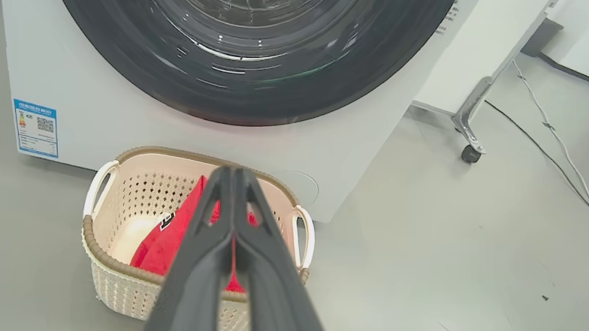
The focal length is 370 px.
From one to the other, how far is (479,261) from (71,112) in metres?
0.896

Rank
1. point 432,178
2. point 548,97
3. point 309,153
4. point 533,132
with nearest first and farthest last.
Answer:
1. point 309,153
2. point 432,178
3. point 533,132
4. point 548,97

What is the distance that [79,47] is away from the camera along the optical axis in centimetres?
45.2

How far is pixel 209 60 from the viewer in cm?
46.8

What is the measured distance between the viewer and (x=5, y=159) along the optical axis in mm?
565

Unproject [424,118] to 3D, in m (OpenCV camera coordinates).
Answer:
(0.467, -0.168, 1.405)

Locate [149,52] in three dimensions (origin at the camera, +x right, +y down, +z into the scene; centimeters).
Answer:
(-18.3, -14.3, 43.7)

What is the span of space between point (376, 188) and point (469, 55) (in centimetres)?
56.3

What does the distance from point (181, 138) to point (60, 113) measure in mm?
190

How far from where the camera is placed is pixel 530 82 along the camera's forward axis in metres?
2.511

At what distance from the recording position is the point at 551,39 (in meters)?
3.125

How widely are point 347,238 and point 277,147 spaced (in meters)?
0.287

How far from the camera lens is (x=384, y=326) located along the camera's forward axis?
2.147 ft

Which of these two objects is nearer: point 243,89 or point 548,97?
point 243,89

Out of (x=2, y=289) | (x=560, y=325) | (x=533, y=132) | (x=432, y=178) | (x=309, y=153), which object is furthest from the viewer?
(x=533, y=132)

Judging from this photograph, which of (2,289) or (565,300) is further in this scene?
(565,300)

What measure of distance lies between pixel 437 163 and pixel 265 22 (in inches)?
34.00

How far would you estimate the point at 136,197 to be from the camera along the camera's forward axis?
0.558 m

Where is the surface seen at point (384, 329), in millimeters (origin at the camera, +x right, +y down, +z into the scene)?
(147, 274, 652)

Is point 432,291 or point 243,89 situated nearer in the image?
point 243,89

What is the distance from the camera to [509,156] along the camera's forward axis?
1.447 m

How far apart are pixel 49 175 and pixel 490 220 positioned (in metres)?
1.058

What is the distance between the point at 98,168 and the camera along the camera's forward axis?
0.592 m
